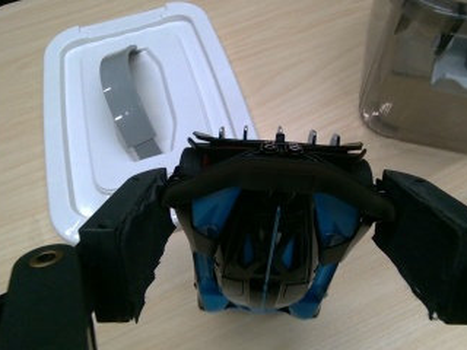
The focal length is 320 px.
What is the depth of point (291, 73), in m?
0.298
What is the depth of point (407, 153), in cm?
25.6
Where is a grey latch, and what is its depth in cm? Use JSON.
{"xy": [130, 118], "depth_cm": 24.0}
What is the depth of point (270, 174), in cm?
7.7
